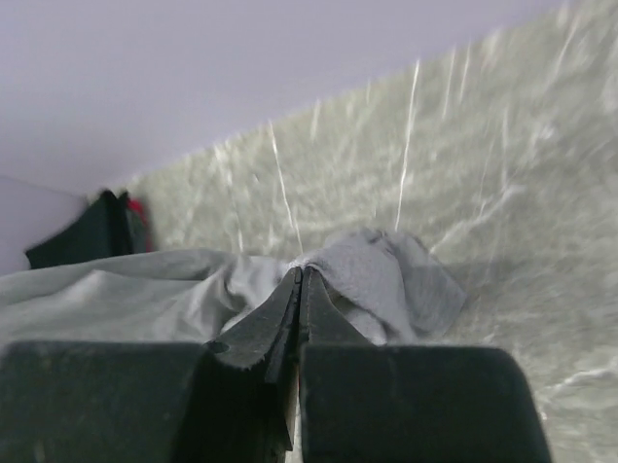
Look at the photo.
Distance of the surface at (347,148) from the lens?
52.9 centimetres

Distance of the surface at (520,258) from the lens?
39.4 centimetres

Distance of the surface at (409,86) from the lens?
49.3 centimetres

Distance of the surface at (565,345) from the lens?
36.2 centimetres

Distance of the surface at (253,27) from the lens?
42.7 centimetres

